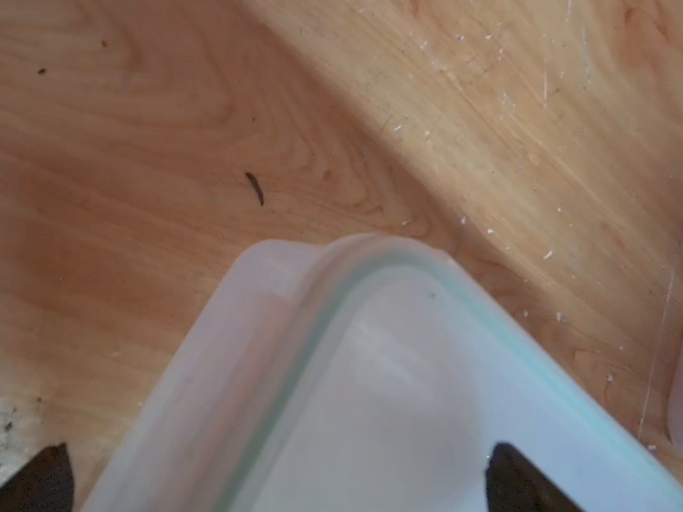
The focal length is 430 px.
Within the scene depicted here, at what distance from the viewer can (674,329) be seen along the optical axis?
12.92 inches

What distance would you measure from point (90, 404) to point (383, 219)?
123 mm

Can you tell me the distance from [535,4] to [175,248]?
0.206 m

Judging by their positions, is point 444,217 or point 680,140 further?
point 680,140

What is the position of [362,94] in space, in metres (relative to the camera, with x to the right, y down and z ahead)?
(0.007, -0.060, 0.171)

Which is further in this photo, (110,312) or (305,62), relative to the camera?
(305,62)

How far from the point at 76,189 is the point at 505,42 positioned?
197mm

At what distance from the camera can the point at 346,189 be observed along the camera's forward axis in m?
0.171

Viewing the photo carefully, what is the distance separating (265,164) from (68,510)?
0.108m

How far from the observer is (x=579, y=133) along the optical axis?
0.824 feet

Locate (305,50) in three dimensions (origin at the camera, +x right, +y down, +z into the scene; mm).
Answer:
(-14, -71, 155)

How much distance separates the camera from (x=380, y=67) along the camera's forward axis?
17.4cm

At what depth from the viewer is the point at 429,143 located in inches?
7.58

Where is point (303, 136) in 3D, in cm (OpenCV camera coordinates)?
(-1.5, -4.2, 15.8)

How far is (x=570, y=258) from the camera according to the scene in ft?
0.844

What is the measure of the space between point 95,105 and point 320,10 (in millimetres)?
87

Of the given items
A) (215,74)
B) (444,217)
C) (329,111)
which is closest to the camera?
(215,74)

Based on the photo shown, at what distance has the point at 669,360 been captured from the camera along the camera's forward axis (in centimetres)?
32.7

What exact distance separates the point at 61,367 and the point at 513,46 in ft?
0.746

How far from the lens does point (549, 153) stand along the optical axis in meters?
0.239

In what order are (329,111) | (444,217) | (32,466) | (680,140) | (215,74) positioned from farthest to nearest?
1. (680,140)
2. (444,217)
3. (329,111)
4. (215,74)
5. (32,466)

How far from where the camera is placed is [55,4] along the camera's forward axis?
0.356 feet
